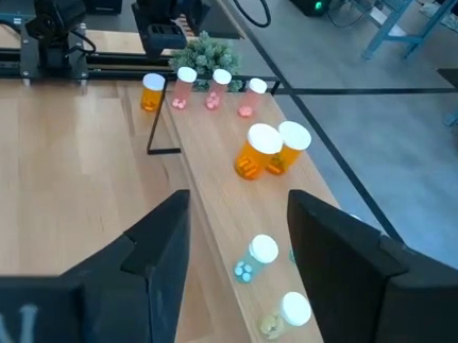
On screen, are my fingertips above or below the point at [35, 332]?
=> Above
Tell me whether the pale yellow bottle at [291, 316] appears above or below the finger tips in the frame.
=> Below
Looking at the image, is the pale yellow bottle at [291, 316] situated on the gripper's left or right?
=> Right
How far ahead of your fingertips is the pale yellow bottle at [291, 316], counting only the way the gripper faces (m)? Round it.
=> 0.13 m
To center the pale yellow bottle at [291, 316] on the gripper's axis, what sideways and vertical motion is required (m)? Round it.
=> Right by 0.07 m, down by 0.18 m
